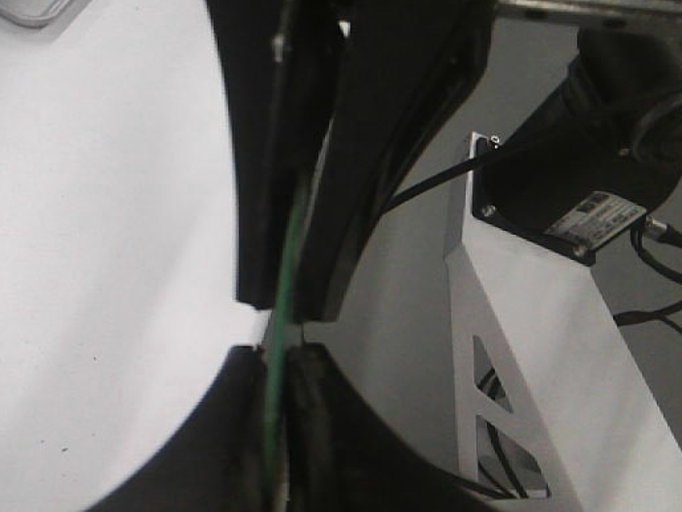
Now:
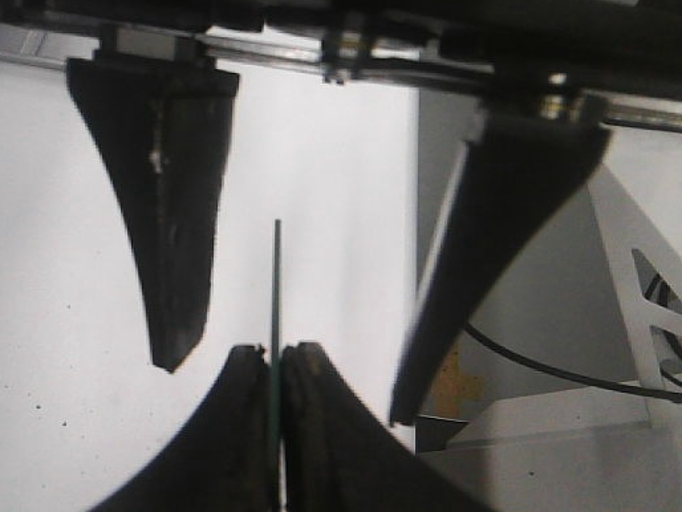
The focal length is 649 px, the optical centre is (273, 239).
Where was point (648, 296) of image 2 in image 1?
[480, 386]
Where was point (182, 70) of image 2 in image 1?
moved
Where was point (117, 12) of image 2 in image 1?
moved
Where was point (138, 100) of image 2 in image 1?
moved
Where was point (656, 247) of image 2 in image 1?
[493, 335]
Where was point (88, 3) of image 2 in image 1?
out of view
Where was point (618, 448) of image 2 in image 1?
out of view
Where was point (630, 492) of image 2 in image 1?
out of view
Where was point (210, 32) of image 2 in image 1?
out of view
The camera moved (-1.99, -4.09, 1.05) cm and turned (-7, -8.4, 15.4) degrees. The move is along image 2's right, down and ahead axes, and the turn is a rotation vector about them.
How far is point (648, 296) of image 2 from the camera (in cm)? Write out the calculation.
Same point in image 1: (480, 386)
Lens distortion: small
Without the rotation = (480, 386) rotated by (7, 8.4, -15.4) degrees = (609, 236)
Disparity in y = 236 − 296 = -60 px
Pixels from centre = 236 − 239 = -3 px
Depth = (focal length × move down − pixels from centre × move ahead) ÷ disparity = (649 × (-4.09) − (-3) × 1.05) ÷ (-60) = (-2654.41 − (-3.15)) ÷ (-60) = -2651.26 ÷ (-60) = 44.2 cm
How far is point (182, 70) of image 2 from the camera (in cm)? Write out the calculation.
Same point in image 1: it moved, so can't triangulate
Depth by eye ≈ 12.7 cm
